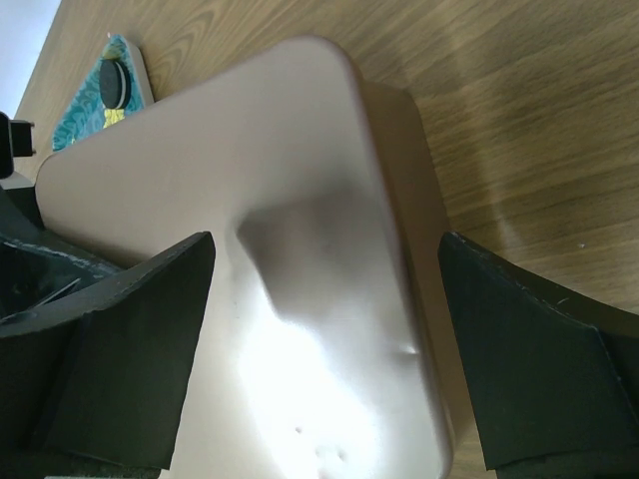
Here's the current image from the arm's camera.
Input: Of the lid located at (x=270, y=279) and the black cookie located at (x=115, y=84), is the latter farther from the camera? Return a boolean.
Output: True
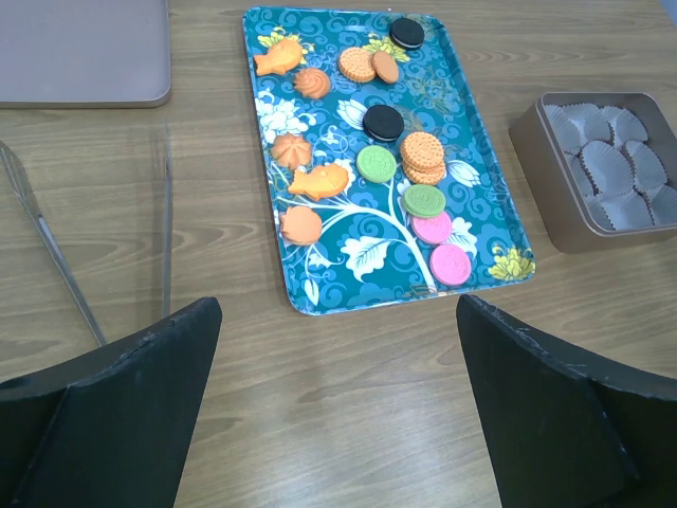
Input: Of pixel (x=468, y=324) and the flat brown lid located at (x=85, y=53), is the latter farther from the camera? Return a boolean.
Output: True
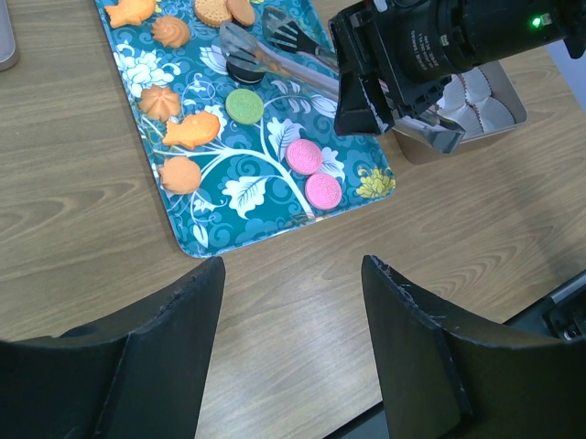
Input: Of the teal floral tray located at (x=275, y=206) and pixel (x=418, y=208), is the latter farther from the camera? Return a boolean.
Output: True
